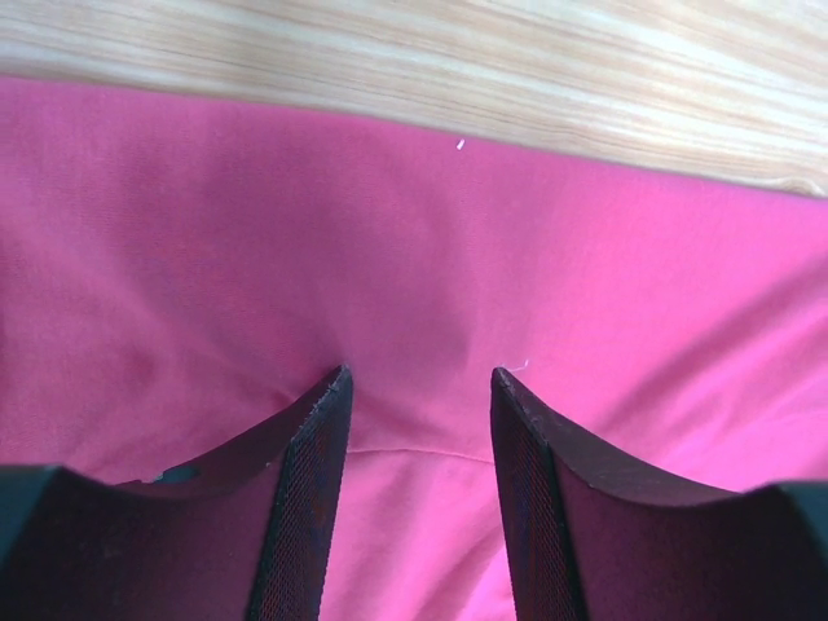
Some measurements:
Q: lateral offset of the pink cloth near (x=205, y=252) from the end effector's fingertips. [cm] Count right as positive. -5.3
Checking: how far is the pink cloth from my camera right now (cm)? 12.5
